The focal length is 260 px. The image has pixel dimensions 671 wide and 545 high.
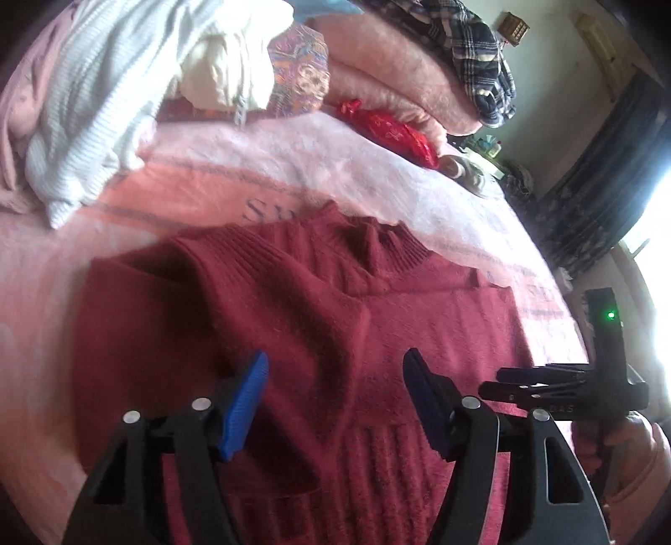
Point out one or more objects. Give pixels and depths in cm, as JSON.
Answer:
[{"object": "pink blanket", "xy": [377, 167], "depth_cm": 46.9}]

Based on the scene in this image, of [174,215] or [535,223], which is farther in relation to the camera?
[535,223]

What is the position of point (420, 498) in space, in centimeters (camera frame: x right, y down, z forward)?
(7.4, 18.2, 15.7)

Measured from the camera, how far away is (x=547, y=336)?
403mm

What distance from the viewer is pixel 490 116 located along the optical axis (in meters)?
0.539

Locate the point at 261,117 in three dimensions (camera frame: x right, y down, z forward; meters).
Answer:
(-0.122, -0.281, 0.353)

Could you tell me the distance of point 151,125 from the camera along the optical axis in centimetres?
26.7

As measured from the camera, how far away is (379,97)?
57.1 cm

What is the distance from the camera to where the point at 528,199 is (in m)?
1.731

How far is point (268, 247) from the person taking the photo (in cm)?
21.2

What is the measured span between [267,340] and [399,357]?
12.3 centimetres

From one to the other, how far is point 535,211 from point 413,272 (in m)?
2.530

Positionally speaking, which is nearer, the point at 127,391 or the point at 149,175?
the point at 127,391

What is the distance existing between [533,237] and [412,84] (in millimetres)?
2235

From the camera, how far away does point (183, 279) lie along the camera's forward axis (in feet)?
0.599

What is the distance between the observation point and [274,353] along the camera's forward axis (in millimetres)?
173

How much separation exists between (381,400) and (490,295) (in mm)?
242
